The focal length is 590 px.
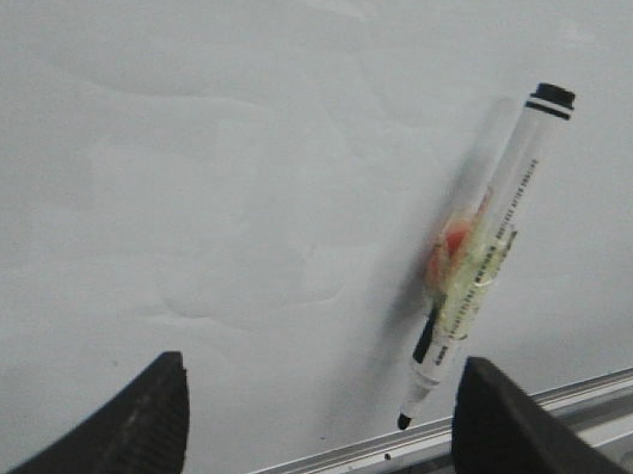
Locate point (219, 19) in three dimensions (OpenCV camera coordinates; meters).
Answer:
(-0.025, -0.055, 0.149)

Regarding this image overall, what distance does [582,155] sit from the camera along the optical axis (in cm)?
24.0

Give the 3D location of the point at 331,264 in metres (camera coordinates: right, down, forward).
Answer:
(0.005, 0.009, 0.201)

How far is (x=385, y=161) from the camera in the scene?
19.3 cm

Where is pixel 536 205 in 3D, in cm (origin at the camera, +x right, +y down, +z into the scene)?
(9.0, -1.3, 24.0)

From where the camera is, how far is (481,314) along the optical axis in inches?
10.03

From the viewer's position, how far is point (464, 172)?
21.2 cm

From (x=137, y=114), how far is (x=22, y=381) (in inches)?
3.18

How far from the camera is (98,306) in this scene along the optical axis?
16.6 centimetres

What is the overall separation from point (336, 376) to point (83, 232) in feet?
0.367

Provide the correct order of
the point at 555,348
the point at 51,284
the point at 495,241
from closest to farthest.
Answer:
the point at 51,284 < the point at 495,241 < the point at 555,348

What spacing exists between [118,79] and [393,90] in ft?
0.269

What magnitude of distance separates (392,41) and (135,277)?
0.102 metres

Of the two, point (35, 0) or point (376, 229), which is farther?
point (376, 229)

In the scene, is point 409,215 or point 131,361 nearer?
point 131,361

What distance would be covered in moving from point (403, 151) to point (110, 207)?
94mm

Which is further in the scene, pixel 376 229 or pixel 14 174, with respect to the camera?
pixel 376 229

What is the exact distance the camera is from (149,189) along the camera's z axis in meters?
0.159

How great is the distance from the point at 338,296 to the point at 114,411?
12.6 cm

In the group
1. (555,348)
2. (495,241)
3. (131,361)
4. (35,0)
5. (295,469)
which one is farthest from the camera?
(555,348)

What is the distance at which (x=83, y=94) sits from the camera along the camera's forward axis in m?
0.142

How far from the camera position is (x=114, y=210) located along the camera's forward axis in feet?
0.515

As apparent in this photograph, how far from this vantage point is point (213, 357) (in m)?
0.193
